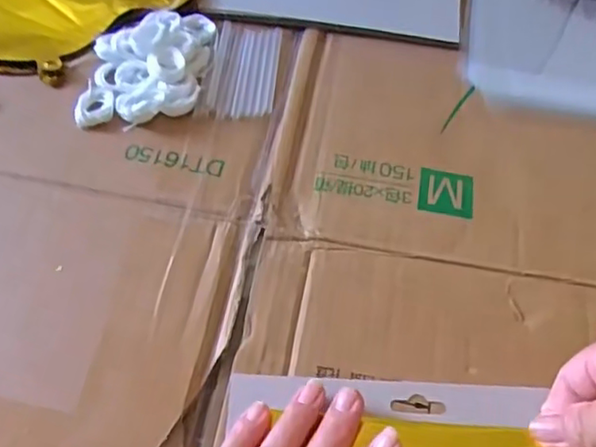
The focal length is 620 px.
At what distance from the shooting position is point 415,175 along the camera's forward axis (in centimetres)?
39.7

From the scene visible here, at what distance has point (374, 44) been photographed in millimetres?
461

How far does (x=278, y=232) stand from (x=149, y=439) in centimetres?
13.6

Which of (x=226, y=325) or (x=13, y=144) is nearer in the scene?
(x=226, y=325)

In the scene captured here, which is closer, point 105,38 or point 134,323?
point 134,323

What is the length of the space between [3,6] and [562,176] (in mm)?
420

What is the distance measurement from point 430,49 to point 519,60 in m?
0.064

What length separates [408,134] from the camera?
41.6 cm

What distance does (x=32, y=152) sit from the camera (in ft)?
1.322

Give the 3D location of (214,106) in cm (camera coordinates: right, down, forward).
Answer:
(-5.7, -7.9, 42.3)

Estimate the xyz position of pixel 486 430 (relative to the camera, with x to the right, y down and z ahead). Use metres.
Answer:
(0.091, 0.100, 0.300)

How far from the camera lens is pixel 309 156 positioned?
0.404m

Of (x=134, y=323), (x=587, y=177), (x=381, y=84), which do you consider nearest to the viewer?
(x=134, y=323)

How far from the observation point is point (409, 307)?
0.347 metres

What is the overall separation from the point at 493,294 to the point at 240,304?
14.3 centimetres

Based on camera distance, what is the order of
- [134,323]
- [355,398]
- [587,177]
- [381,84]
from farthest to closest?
[381,84], [587,177], [134,323], [355,398]

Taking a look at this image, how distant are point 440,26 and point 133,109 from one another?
0.765 feet

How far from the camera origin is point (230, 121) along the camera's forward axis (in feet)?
1.378

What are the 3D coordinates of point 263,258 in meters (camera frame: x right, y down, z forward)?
(-0.020, 0.020, 0.363)

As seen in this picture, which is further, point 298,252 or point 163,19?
point 163,19

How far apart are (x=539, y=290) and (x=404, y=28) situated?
223 millimetres

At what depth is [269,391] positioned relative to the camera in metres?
0.321

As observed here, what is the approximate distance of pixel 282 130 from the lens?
1.366 ft
